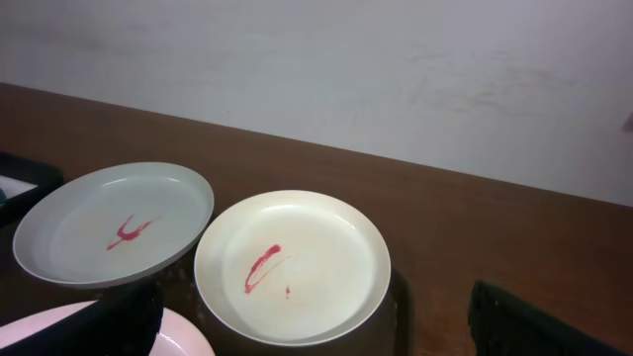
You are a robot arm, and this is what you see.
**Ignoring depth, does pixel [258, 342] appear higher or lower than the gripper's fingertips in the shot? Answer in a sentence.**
In the shot, pixel [258, 342] appears lower than the gripper's fingertips.

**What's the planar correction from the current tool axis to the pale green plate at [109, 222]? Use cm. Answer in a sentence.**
Aligning the claw with the pale green plate at [109, 222] in the tool frame takes 23.2cm left and 12.5cm down.

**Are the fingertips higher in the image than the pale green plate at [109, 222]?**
No.

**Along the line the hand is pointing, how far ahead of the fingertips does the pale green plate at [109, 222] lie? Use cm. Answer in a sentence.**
Depth-wise, along the approach, the pale green plate at [109, 222] lies in front of the fingers by 23.1cm.

